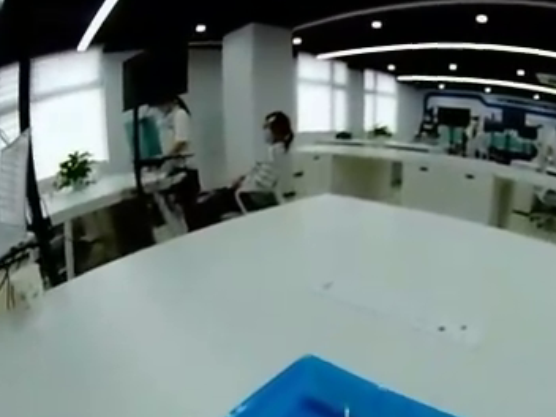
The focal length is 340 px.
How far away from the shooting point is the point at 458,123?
15.742ft

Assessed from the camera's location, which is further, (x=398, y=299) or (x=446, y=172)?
(x=446, y=172)

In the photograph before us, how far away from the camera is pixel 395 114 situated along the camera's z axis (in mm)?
6028

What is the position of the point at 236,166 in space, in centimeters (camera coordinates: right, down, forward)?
(-56.7, -57.1, 446.6)

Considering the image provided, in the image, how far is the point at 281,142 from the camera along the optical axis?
232.5cm

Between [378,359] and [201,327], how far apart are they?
0.241 meters

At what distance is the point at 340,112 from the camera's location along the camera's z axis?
20.193 ft

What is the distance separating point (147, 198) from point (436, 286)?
211.1 centimetres

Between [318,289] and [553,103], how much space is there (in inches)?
239.86

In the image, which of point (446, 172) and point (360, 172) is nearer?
point (446, 172)

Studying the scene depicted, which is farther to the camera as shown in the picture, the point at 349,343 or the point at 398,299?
the point at 398,299

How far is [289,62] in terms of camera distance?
428.6 centimetres

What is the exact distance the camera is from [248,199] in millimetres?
2338

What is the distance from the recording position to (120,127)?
13.510 ft

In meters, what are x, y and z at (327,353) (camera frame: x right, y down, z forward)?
(0.055, 0.167, 0.359)

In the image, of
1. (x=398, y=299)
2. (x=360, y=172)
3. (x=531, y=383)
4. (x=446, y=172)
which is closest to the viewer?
(x=531, y=383)

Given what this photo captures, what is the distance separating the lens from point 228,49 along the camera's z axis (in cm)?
408.4

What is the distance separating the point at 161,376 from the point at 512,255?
0.717 m

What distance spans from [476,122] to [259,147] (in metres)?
3.474

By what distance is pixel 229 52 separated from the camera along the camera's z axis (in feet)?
13.390

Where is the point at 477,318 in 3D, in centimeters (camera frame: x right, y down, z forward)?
(28.1, 14.6, 39.2)

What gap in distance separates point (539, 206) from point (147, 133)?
4391 millimetres

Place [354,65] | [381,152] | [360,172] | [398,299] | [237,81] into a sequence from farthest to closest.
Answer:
[354,65], [237,81], [360,172], [381,152], [398,299]
